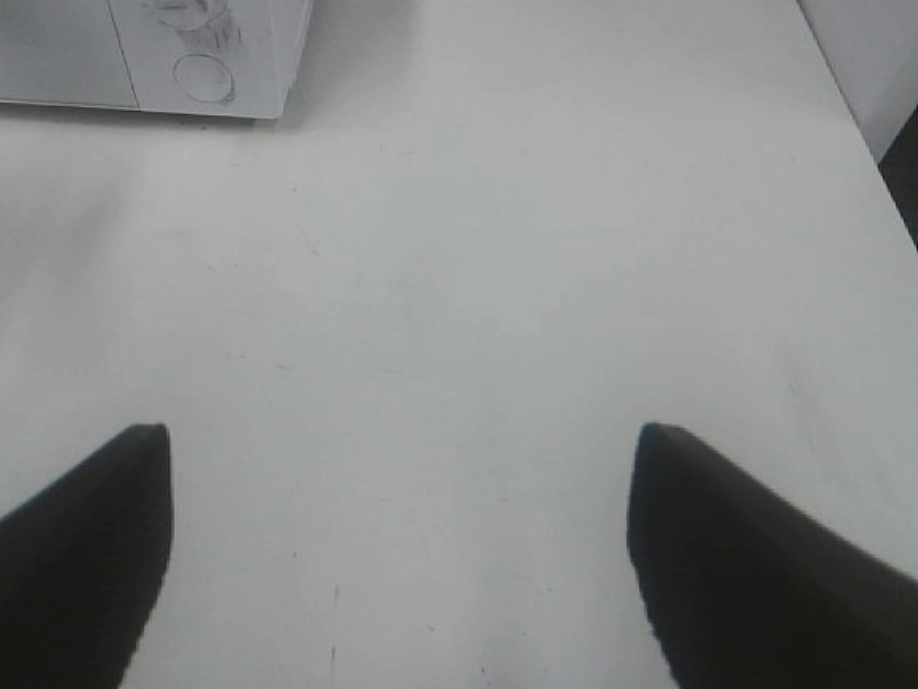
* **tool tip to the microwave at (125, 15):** 0.421 m
